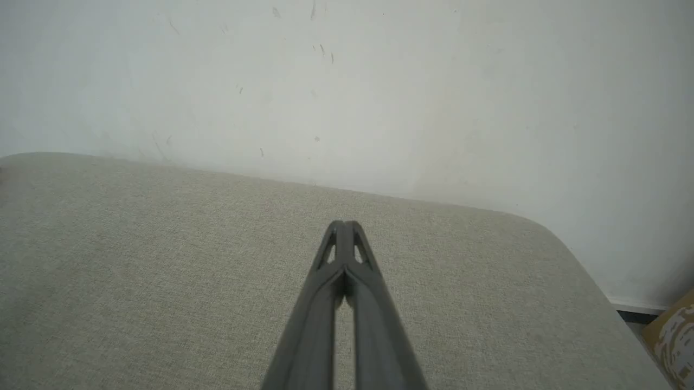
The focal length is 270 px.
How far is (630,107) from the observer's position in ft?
1.43

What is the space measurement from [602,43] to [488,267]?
0.40m

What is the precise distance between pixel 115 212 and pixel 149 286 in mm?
157

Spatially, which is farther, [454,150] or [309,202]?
[454,150]

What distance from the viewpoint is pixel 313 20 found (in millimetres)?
438

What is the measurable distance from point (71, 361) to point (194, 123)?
0.49 m

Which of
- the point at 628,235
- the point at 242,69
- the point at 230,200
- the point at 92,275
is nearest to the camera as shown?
the point at 92,275

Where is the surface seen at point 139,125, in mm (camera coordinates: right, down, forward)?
(-473, -158, 602)

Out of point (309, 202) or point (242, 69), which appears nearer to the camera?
point (309, 202)

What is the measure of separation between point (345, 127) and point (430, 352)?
41.1cm

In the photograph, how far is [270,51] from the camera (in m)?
0.47

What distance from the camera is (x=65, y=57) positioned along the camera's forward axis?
0.53m

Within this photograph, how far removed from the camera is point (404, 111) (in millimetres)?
498

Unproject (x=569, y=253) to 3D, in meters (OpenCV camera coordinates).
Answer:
(0.332, 0.087, 0.386)

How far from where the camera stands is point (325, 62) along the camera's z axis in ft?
1.54

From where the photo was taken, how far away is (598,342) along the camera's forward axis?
256 mm

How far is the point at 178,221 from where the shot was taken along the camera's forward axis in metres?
0.34

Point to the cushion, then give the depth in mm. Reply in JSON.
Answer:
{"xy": [135, 244], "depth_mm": 301}
